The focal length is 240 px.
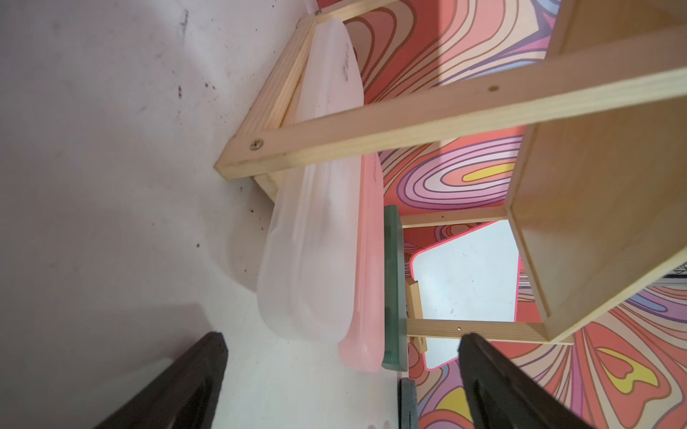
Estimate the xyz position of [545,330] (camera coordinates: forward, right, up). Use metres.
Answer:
(0.272, 0.227, -0.127)

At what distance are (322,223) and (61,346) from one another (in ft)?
0.298

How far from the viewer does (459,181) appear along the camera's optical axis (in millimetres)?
507

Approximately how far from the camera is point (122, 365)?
7.2cm

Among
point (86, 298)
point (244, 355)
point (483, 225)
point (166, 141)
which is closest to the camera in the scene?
point (86, 298)

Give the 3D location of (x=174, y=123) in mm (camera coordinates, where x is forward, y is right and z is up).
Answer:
(94, -67, 32)

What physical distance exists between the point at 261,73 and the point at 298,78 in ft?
0.077

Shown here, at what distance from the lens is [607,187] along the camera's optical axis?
0.164m

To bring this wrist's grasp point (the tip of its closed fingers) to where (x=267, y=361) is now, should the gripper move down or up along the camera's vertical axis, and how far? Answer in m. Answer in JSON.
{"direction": "down", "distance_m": 0.028}

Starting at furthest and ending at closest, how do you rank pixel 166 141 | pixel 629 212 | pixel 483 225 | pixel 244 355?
pixel 483 225, pixel 629 212, pixel 244 355, pixel 166 141

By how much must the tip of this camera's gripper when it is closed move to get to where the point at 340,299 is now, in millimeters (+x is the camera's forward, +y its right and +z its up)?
(39, -2, 4)

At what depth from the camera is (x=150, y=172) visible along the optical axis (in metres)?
0.084

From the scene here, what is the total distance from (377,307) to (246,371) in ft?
0.395

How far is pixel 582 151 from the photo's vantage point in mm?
185

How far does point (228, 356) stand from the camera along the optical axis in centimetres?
10.9

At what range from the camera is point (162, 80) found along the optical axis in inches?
3.61

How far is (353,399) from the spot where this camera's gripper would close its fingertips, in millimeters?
212

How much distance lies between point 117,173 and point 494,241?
1.986 feet

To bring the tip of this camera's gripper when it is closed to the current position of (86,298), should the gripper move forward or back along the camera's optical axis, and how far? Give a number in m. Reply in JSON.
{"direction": "back", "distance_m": 0.030}

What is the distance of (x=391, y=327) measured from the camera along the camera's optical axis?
0.271 metres

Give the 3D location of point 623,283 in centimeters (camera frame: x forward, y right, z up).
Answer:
(15.4, 17.9, -4.4)

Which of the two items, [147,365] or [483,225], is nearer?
[147,365]

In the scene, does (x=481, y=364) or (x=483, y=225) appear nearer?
(x=481, y=364)

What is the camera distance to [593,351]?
62.7 centimetres

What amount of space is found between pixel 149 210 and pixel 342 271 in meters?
0.094

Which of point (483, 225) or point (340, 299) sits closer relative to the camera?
point (340, 299)

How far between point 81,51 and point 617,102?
0.155m
